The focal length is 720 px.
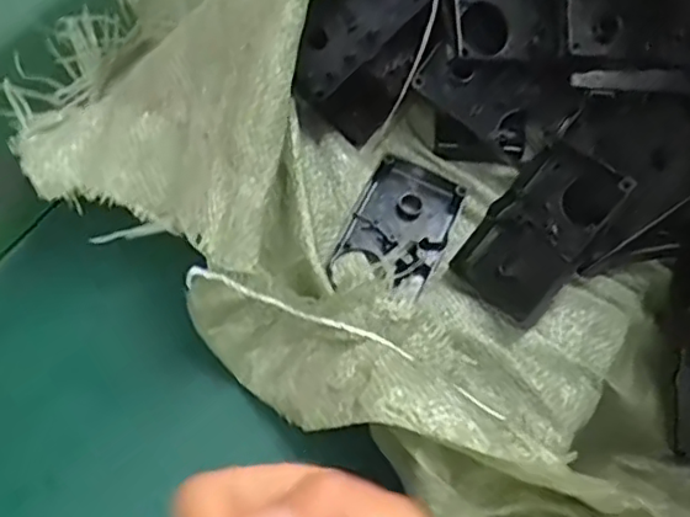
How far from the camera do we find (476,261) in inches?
17.73

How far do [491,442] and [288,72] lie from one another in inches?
7.93

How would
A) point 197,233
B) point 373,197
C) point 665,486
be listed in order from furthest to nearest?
1. point 665,486
2. point 373,197
3. point 197,233

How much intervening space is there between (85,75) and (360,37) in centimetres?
17.8

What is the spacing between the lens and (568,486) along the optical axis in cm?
32.6

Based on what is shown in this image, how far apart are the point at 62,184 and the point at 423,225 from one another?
0.710ft

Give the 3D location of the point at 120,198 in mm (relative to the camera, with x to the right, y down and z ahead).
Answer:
(-124, -33, 395)

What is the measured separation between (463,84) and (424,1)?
62mm

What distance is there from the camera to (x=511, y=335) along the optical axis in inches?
16.71

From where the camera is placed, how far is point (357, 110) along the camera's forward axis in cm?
47.5

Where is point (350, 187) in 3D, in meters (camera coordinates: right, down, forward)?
(0.004, -0.047, 0.473)

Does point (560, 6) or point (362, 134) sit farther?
point (362, 134)

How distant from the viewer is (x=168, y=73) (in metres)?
0.396

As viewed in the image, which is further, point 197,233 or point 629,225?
point 629,225

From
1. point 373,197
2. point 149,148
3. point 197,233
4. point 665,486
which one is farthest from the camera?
point 665,486

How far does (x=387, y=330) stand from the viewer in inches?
14.74

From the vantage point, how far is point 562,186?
42.5cm

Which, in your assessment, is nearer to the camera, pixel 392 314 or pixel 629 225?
pixel 392 314

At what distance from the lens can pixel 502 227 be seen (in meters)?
0.438

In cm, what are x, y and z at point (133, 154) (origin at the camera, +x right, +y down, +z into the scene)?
(-11.7, -5.8, 39.7)

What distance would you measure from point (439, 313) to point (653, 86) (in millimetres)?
197

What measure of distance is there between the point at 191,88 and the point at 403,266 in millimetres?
158

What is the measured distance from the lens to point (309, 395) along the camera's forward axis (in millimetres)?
369
